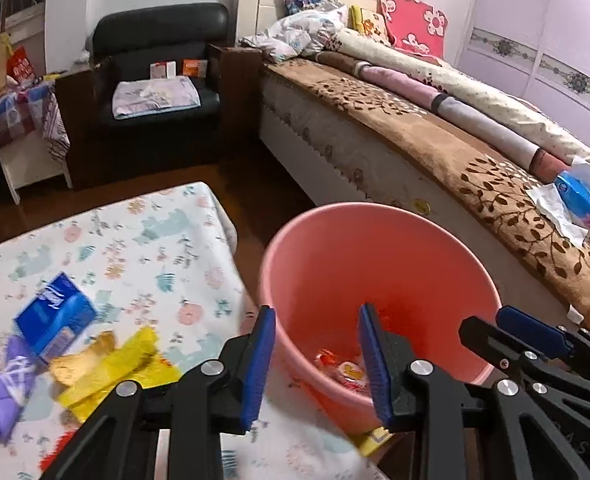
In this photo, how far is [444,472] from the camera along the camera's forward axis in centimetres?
3.9

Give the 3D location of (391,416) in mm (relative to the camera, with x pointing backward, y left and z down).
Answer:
(-62, -24, 45)

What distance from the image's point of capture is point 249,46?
3.863 feet

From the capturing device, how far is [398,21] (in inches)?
64.52

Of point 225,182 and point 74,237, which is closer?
point 74,237

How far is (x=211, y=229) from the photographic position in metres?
0.298

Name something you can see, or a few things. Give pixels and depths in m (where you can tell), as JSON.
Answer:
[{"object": "purple wrapper", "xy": [10, 383]}, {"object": "yellow wrapper", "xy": [110, 369], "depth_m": 0.158}, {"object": "blue packet", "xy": [55, 312]}, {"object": "table", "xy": [148, 237], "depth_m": 0.286}]

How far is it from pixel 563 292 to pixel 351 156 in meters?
0.607

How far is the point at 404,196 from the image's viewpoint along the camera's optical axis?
62.3 cm

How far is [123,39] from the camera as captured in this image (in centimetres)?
107.8

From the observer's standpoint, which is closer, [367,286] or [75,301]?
[75,301]

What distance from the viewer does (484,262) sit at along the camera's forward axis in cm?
45.9

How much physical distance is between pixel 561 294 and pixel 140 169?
1439mm

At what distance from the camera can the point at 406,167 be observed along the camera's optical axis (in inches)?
23.41

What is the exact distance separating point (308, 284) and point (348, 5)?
78.50 inches

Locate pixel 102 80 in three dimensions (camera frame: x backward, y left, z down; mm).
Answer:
(-936, 851, -682)

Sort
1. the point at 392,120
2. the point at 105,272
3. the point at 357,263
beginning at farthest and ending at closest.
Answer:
the point at 392,120 → the point at 357,263 → the point at 105,272

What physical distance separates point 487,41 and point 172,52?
272.7 cm
